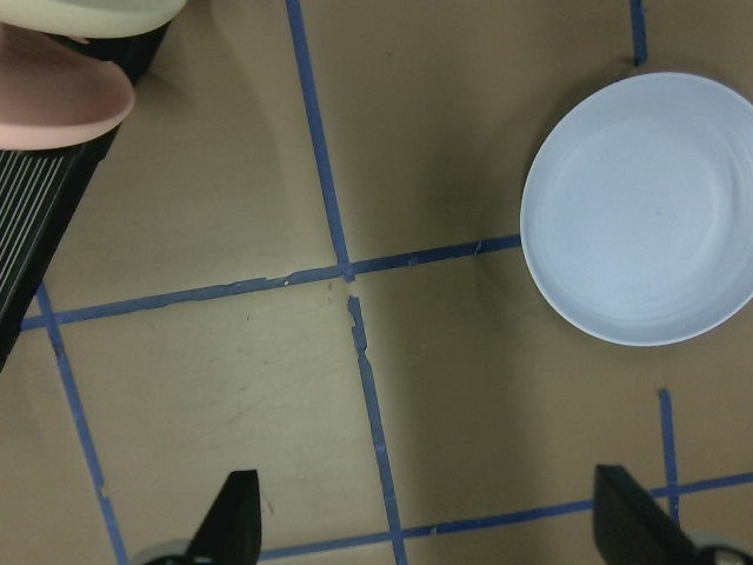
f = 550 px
Is the gripper going to be short of the plate at 637,212 even after moving 50 centimetres in the direction it points? Yes or no?
=> No.
If I want the jaws centered on the plate at 637,212 vertically in the wrist view, how far up or down do I go in centimetres?
=> Offset is 8.3 centimetres up.
left or right to line up w/ the plate at 637,212?
=> Right, as far as I can tell.
